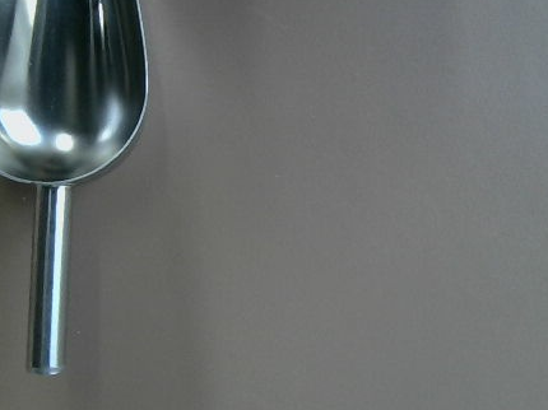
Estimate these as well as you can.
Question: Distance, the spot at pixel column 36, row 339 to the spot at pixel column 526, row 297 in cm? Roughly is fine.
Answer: It comes to 27 centimetres.

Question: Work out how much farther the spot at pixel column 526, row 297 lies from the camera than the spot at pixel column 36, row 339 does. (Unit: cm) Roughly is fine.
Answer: It's 5 centimetres farther away.

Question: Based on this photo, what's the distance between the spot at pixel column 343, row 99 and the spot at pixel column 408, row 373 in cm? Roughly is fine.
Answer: About 16 centimetres, straight-line.

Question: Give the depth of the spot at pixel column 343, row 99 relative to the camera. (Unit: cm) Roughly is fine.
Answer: It's about 33 centimetres away.

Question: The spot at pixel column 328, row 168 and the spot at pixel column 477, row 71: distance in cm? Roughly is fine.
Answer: My estimate is 10 centimetres.

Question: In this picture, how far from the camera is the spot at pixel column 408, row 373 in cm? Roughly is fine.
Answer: About 35 centimetres from the camera.

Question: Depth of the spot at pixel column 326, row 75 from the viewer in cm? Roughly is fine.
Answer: It's roughly 33 centimetres from the lens.

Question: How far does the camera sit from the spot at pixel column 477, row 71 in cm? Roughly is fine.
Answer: Looks like 33 centimetres.

